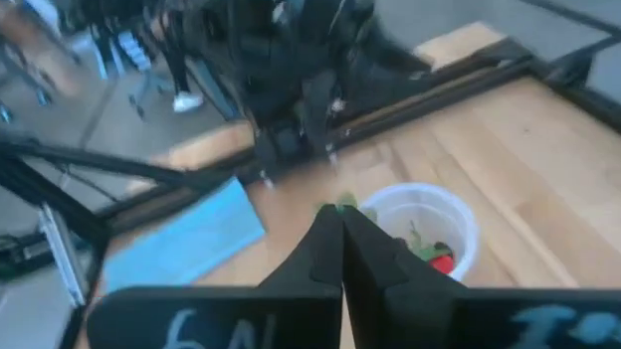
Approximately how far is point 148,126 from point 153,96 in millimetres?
537

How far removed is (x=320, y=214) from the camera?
9.9 cm

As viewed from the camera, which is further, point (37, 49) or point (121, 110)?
point (37, 49)

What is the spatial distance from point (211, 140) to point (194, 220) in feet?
0.683

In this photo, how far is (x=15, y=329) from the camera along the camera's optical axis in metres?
0.506

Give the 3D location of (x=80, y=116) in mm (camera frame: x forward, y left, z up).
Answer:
(3154, 2280, 571)

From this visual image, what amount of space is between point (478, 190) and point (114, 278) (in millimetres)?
516

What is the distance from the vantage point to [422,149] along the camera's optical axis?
45.1 centimetres

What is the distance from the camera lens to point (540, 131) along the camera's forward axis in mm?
400

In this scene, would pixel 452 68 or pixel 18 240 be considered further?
pixel 18 240

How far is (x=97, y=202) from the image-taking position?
57.1 cm

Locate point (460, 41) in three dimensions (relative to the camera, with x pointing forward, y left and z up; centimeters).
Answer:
(58.8, -27.4, 24.4)

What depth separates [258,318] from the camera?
3.4cm

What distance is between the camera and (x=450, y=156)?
426 millimetres

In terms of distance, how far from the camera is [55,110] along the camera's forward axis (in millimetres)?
3567

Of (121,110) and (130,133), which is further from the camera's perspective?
(121,110)

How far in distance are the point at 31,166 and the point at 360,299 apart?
560 millimetres

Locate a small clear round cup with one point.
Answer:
[424,235]

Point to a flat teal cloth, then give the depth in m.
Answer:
(185, 239), 0.484 m
